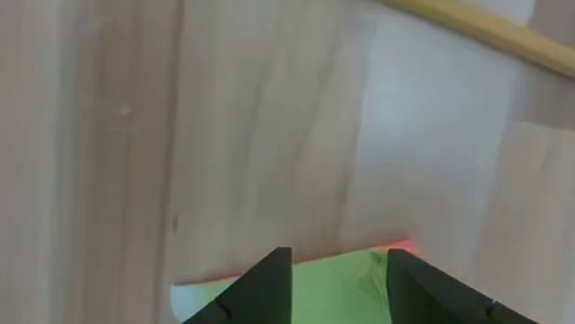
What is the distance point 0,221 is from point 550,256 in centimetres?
17.5

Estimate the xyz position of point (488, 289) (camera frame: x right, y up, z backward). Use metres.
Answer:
(0.067, -0.042, -0.135)

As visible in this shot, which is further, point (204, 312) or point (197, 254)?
point (197, 254)

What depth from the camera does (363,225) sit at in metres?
0.13

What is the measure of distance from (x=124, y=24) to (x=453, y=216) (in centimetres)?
11.4

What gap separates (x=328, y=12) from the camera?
12.4 centimetres

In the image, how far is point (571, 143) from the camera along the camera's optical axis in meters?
0.13

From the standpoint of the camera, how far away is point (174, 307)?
135 millimetres

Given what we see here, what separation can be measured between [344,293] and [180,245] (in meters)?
0.05

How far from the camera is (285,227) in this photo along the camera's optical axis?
0.432ft

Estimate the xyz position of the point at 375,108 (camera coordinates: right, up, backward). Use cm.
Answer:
(2.6, 1.6, -12.7)

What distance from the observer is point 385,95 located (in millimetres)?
127

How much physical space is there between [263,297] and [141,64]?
0.270ft

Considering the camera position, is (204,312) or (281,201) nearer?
(204,312)

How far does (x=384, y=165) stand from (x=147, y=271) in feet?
0.27

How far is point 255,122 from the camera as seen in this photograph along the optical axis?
12.8 cm

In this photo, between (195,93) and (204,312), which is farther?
(195,93)

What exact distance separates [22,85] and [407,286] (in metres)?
0.12

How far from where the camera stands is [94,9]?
0.12 metres

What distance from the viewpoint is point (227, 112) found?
5.01 inches

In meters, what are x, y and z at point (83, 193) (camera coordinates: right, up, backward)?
(-0.062, -0.010, -0.130)
